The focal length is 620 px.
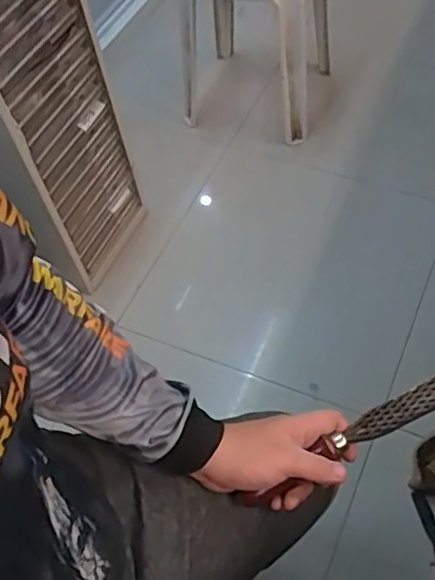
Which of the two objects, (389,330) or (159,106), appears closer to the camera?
(389,330)

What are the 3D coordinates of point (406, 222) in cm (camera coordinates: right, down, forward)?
(45.9, -16.3, 147.5)

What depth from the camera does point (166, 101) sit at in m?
1.65

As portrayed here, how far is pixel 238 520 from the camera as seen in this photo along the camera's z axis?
23.38 inches

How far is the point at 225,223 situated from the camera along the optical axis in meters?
1.73

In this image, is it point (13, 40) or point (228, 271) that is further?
point (228, 271)

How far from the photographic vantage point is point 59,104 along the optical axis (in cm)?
112.7

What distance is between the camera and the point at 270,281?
5.410ft

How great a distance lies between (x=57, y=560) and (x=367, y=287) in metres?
1.25

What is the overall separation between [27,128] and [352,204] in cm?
80.9

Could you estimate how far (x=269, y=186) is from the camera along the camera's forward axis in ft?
5.47

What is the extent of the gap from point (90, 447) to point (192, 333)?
1.13 m

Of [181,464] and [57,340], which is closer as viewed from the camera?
[57,340]

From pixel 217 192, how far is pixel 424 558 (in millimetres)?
1077

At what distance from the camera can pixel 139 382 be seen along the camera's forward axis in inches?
21.63

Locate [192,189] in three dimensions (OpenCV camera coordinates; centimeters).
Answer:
(-6.8, -28.0, 175.7)

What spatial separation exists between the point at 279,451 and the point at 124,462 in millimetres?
149

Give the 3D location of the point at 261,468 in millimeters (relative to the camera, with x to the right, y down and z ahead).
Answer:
(41, 165, 558)

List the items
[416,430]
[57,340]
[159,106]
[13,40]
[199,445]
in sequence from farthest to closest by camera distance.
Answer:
[159,106]
[416,430]
[13,40]
[199,445]
[57,340]

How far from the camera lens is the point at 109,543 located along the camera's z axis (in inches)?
17.83

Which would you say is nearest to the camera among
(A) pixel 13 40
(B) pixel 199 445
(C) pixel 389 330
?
(B) pixel 199 445

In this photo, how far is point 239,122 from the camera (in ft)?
5.73

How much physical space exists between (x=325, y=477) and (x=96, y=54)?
36.79 inches
